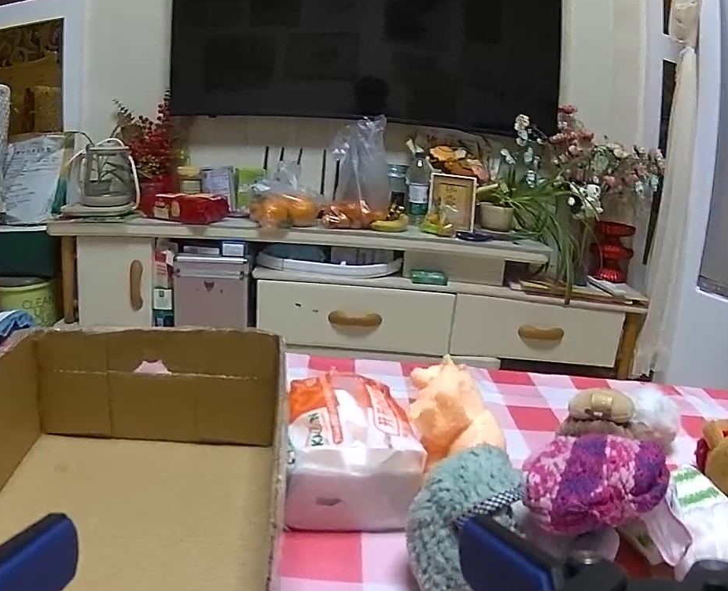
Operator: distance from point 409,239 to the empty cardboard box near 148,501?
Robot: 1.16 m
Operator: distance from point 718,137 to point 199,106?
Robot: 1.43 m
Operator: distance from point 33,250 to point 60,116?
Robot: 0.46 m
Operator: distance from point 370,179 to point 222,585?
Robot: 1.28 m
Operator: What distance separates the empty cardboard box near 148,501 from the camera?
Robot: 0.36 m
Operator: closer one? point 222,585 / point 33,250
Robot: point 222,585
